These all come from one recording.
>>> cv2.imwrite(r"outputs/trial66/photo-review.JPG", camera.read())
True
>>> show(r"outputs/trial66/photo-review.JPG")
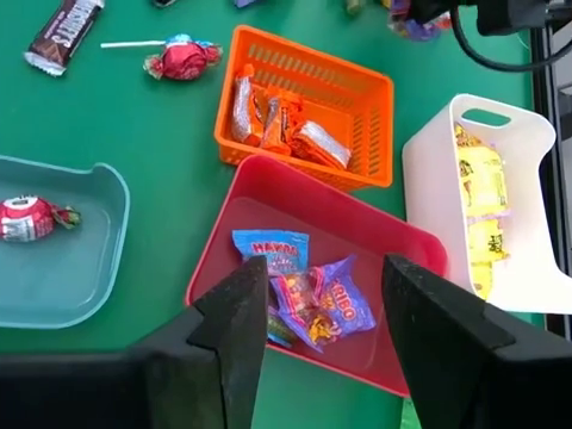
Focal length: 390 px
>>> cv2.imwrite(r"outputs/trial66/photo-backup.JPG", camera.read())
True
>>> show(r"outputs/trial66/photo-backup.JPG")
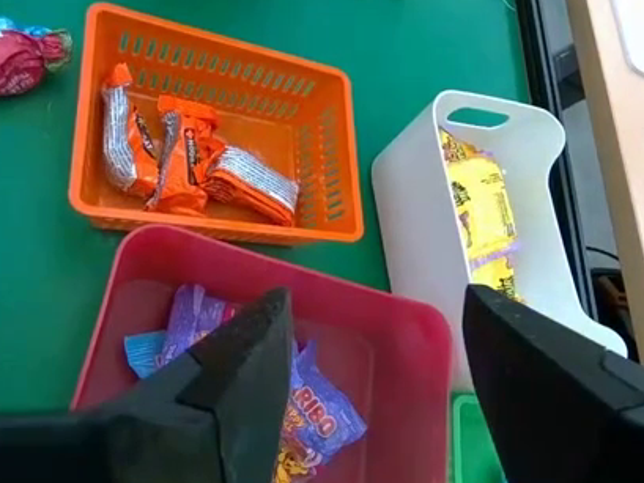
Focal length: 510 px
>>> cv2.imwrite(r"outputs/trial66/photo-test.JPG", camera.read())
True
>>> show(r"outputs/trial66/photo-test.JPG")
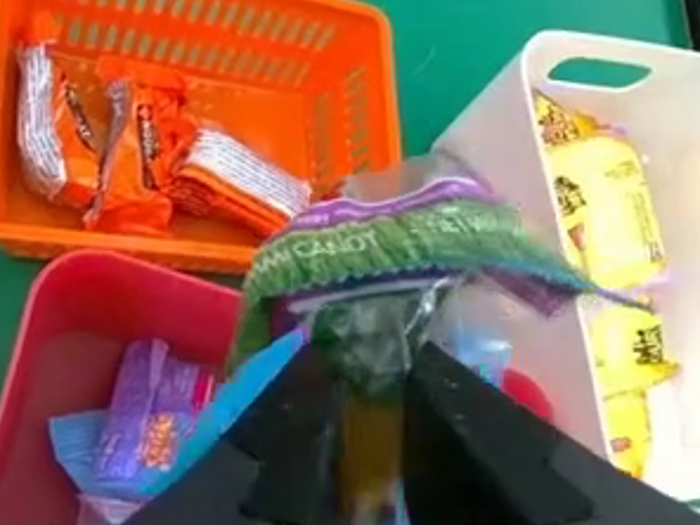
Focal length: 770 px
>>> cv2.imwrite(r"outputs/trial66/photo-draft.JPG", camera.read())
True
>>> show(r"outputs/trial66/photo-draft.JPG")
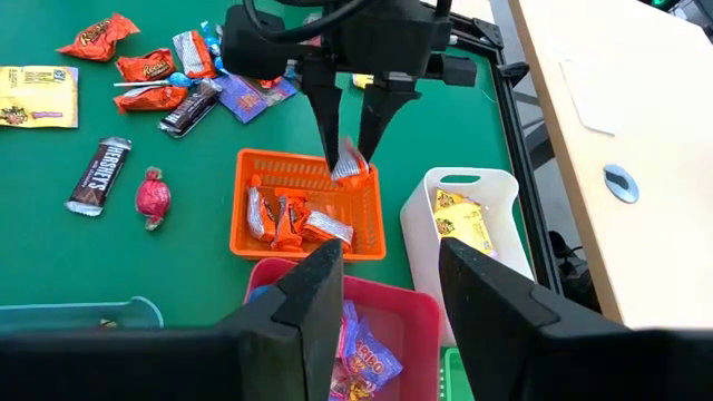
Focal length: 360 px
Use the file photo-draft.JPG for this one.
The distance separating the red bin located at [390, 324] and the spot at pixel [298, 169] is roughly 7.8 in.
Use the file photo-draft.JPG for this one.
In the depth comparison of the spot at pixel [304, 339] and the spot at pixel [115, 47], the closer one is the spot at pixel [304, 339].
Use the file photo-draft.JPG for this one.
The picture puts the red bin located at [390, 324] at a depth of 15.7 in.
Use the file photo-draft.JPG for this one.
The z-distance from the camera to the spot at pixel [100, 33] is 16.5 in.
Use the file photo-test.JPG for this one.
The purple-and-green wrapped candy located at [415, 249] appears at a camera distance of 4.2 in.
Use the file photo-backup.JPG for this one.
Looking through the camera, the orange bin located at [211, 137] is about 12.1 in away.
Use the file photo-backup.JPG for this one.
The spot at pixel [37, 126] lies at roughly 10.9 in from the camera.
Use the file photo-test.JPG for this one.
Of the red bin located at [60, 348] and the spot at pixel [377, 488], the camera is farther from the red bin located at [60, 348].
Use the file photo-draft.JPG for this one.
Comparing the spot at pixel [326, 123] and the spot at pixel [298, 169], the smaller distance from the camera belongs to the spot at pixel [326, 123].
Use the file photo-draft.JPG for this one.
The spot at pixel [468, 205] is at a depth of 17.4 in.
